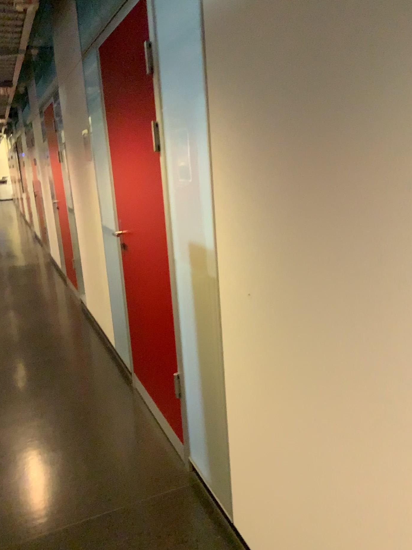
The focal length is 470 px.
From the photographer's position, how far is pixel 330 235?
1022 millimetres

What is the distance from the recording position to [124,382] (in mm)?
3230

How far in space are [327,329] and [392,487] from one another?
0.34m

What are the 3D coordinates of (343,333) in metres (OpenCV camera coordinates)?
(0.30, 0.13, 1.03)

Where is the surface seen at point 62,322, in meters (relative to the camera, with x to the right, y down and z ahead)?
(-1.37, 0.45, 4.54)

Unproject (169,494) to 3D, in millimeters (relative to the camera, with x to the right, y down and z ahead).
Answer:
(-162, 973, 2131)

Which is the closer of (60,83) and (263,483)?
(263,483)

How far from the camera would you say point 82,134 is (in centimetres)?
366

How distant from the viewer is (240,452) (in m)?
1.69

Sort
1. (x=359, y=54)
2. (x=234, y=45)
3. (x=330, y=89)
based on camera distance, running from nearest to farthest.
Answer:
(x=359, y=54) → (x=330, y=89) → (x=234, y=45)

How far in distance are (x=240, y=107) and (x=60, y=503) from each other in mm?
1832

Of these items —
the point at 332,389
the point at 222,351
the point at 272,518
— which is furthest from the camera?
the point at 222,351

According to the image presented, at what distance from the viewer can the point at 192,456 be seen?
232 centimetres

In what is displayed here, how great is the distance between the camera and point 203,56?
4.95 feet

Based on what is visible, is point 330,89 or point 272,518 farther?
point 272,518

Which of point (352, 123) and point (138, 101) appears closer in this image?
point (352, 123)

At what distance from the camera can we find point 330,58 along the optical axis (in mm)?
933

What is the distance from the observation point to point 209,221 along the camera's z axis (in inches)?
65.4

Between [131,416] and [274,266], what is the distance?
1835 mm

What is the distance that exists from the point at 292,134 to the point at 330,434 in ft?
2.34

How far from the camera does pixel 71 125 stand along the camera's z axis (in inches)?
146

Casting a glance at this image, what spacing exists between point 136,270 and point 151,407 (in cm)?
81

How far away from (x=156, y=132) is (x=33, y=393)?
2.00 meters
